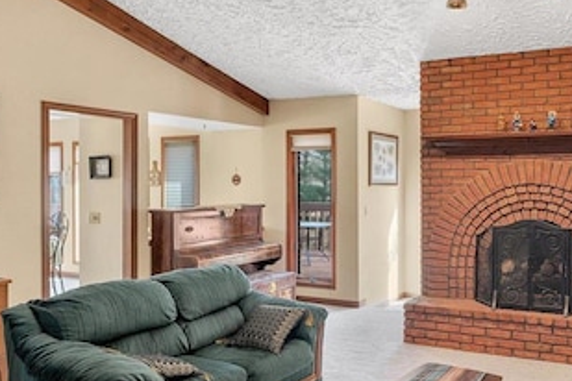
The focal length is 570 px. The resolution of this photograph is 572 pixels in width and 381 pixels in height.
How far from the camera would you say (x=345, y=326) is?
5677mm

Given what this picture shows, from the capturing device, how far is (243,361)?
3.32 m

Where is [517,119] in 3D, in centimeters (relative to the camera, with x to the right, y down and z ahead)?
(199, -61, 461)

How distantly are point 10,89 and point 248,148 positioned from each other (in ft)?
9.97

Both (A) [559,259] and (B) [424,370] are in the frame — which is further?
(A) [559,259]

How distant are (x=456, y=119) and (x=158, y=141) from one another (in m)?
4.50

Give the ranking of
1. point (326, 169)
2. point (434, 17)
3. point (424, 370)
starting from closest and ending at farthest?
1. point (424, 370)
2. point (434, 17)
3. point (326, 169)

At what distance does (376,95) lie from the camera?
6.42 metres

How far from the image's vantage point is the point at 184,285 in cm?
369

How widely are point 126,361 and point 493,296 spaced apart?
123 inches

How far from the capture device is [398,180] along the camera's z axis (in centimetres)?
726

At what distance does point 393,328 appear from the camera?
217 inches

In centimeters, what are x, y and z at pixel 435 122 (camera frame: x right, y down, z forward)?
(140, -63, 511)

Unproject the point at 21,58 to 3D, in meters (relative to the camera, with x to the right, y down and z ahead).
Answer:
(-1.99, -1.03, 4.79)

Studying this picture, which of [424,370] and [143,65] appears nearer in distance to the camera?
[424,370]

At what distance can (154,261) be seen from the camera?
19.0 ft

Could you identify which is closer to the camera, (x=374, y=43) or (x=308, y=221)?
(x=374, y=43)

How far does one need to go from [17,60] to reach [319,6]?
7.70 feet

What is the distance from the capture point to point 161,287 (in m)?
3.57

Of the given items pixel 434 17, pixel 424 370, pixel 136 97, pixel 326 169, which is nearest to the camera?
pixel 424 370

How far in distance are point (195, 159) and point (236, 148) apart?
27.0 inches

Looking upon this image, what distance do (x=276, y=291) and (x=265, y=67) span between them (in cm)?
231

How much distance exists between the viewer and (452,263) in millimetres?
4979
